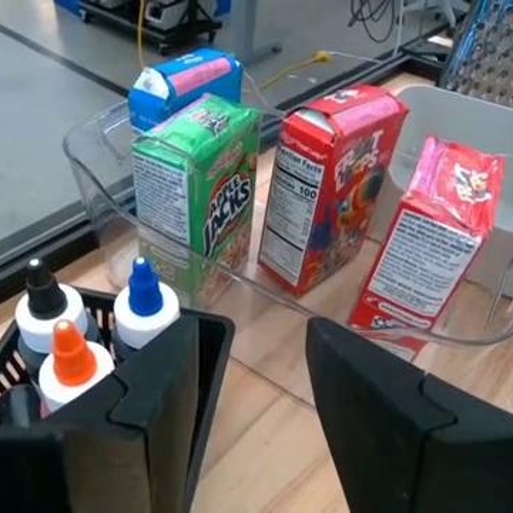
### Suppose two copies of the red cap at 74,358 slid sideways at the same speed in opposite directions. Which way, right or left, is the one that exits the photo first going?
left

### Of two statements, 'the black tray at 2,372 is left of the centre' and 'the black tray at 2,372 is right of the centre', which is true, the first or the second?
the first

